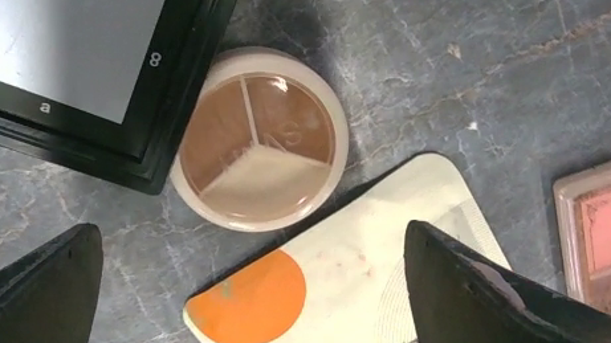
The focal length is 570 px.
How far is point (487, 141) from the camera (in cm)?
17.6
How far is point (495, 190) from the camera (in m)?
0.18
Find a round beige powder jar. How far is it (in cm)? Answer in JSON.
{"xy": [259, 164], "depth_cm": 15.3}
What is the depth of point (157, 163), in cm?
14.5
